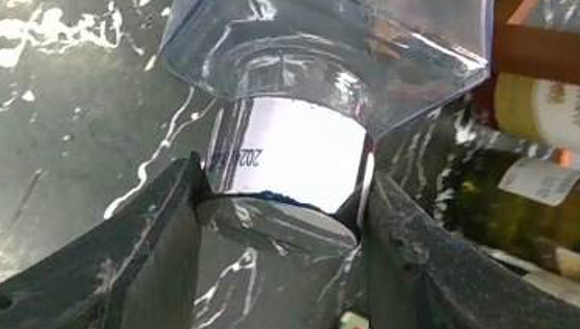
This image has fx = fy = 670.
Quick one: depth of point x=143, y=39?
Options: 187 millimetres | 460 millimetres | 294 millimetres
294 millimetres
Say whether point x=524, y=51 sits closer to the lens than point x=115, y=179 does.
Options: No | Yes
No
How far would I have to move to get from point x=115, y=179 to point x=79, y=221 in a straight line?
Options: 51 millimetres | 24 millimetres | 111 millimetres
24 millimetres
